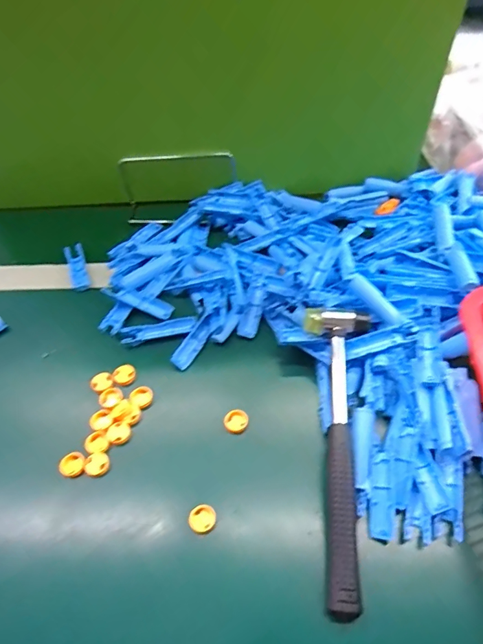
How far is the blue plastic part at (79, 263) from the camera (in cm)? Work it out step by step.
Opposite edges: (74, 245), (85, 290)
True size ~ 5.7 cm
Apparent size = sqrt((85 - 74)**2 + (290 - 245)**2) = 46 px
Focal length ~ 440 px
Depth = focal length * true size / apparent size = 440 * 5.7 / 46 = 54.5 cm
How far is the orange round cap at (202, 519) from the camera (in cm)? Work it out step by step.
Opposite edges: (202, 504), (202, 534)
True size ~ 2.5 cm
Apparent size = 534 - 504 = 30 px
Depth = focal length * true size / apparent size = 440 * 2.5 / 30 = 36.7 cm
